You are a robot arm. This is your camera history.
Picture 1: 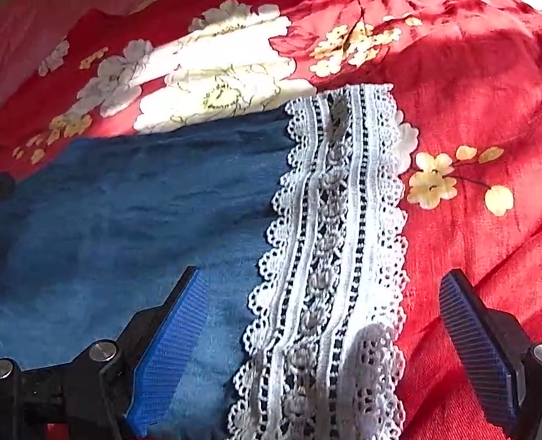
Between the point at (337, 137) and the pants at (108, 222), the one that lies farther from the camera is the pants at (108, 222).
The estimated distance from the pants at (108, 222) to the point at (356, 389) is 19.9 cm.
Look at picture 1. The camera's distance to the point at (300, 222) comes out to 19.4 cm.
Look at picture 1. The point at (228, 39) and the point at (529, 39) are 32.1 cm apart.
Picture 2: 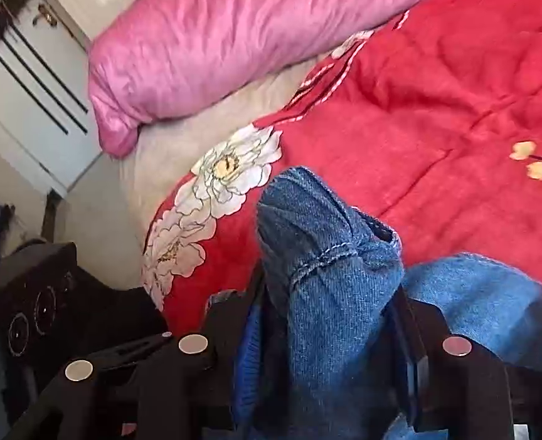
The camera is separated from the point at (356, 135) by 32.0 cm.
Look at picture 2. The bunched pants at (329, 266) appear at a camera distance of 9.9 cm.
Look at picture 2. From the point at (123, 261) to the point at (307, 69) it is 150.9 cm.
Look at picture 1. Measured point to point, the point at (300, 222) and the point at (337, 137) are 5.8 cm apart.
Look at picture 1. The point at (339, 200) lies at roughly 18.5 cm from the camera.
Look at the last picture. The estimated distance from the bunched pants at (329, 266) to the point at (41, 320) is 13.7 cm.
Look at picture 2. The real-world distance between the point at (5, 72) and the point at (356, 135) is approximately 271.6 cm.
